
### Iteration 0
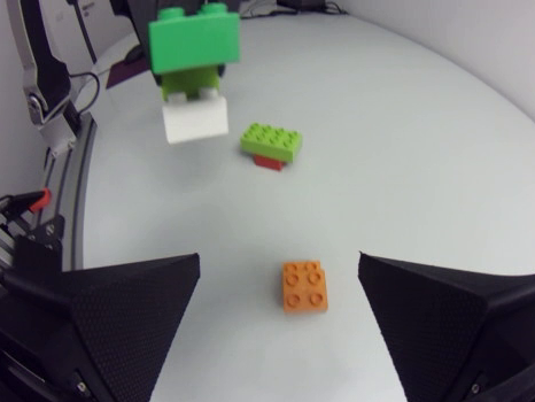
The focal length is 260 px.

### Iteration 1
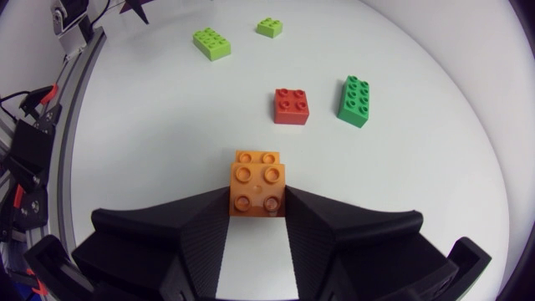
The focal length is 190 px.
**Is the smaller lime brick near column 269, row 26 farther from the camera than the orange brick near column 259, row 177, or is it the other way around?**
smaller lime brick

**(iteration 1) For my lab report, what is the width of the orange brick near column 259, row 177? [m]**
0.032

